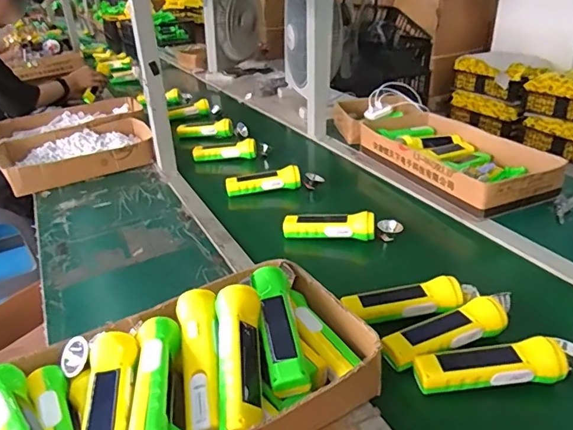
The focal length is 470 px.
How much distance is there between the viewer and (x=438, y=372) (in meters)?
0.551

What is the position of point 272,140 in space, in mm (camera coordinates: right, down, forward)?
(-48, -251, 1569)

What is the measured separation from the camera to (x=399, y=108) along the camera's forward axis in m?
1.276

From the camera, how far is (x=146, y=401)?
1.446 ft

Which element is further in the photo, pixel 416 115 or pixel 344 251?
pixel 416 115

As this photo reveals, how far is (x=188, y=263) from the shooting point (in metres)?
0.788

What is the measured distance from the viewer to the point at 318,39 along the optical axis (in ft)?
3.973

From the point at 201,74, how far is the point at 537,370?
183.8cm

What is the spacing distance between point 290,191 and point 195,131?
1.500 ft

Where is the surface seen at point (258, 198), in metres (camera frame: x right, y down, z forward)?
(-0.062, -0.038, 1.043)

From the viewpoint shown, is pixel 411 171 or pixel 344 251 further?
pixel 411 171

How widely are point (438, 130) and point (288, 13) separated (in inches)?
24.74

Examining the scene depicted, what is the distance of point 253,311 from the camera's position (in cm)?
54.0

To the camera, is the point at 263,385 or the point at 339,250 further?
the point at 339,250

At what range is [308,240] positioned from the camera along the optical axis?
864mm

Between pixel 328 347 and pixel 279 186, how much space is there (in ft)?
1.716

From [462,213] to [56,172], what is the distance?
2.948 feet

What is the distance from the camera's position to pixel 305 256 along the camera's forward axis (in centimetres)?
87.4

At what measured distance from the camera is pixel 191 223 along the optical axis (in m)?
0.920

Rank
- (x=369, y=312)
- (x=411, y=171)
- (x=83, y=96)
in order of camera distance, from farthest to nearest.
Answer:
1. (x=83, y=96)
2. (x=411, y=171)
3. (x=369, y=312)

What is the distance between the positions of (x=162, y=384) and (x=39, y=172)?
793 mm

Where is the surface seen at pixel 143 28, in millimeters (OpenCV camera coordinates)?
(-303, -395, 976)

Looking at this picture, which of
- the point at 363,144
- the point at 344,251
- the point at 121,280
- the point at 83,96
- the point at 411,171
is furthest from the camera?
the point at 83,96
